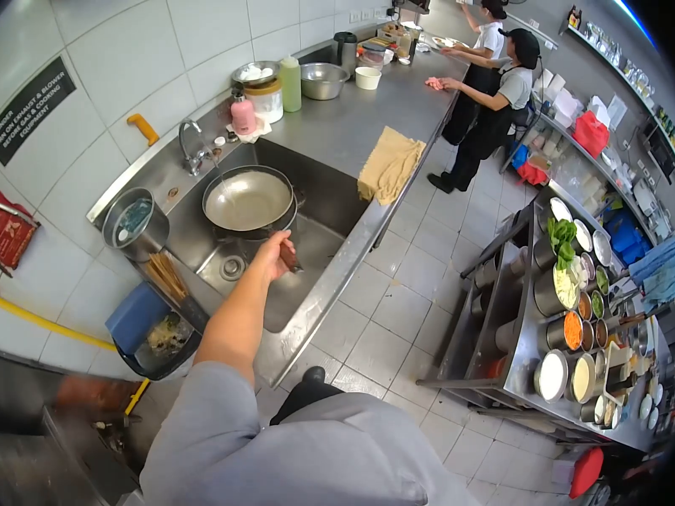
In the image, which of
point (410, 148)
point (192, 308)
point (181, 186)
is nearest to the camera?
point (192, 308)

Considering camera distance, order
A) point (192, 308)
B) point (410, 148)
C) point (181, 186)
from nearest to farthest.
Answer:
point (192, 308), point (181, 186), point (410, 148)

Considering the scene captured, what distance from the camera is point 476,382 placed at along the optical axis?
0.84 m

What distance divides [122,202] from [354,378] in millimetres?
1390

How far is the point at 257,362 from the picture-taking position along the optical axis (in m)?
0.54

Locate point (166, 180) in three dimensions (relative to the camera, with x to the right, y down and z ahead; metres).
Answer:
(-0.567, -0.250, 0.711)

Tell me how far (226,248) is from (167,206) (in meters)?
0.34

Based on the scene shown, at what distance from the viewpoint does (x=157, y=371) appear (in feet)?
2.50

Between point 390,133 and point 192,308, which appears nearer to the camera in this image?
point 192,308

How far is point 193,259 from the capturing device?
908mm

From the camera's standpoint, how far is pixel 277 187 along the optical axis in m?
0.82

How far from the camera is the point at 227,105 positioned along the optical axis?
0.78 meters

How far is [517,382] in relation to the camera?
1.955 ft

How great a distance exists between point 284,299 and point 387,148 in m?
0.72

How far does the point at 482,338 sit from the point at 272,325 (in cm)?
90.7

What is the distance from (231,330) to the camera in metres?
0.37

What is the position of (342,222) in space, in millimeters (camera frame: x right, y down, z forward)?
(20, -129, 1108)

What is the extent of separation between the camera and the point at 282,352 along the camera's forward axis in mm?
552

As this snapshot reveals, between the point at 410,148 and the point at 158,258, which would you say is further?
the point at 410,148

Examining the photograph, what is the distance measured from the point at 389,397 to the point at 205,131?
1.60 metres

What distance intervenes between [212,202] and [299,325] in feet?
1.66

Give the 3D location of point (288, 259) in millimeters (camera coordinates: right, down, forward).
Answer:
(-108, 13, 565)
